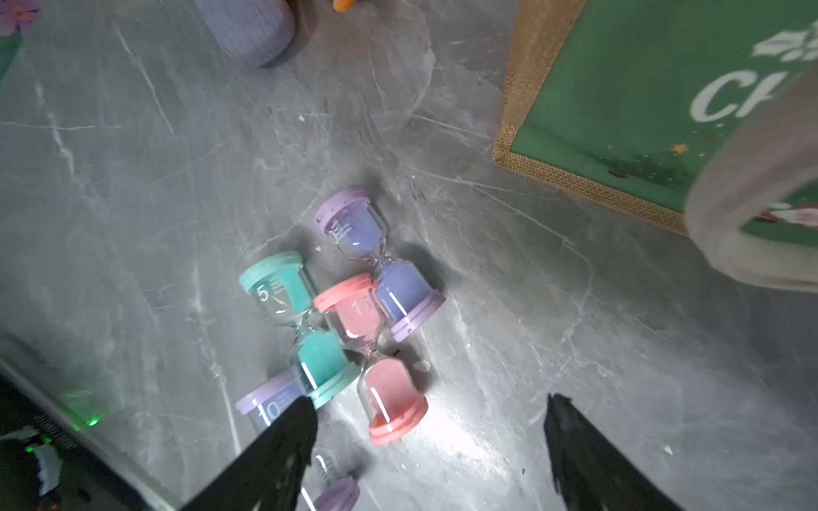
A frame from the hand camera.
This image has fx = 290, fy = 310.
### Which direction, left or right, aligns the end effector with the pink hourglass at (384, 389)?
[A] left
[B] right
[A] left

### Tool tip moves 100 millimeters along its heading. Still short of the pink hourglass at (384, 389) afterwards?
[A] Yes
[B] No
[B] No

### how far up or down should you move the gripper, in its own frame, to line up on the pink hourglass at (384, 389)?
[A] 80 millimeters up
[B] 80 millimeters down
[B] 80 millimeters down

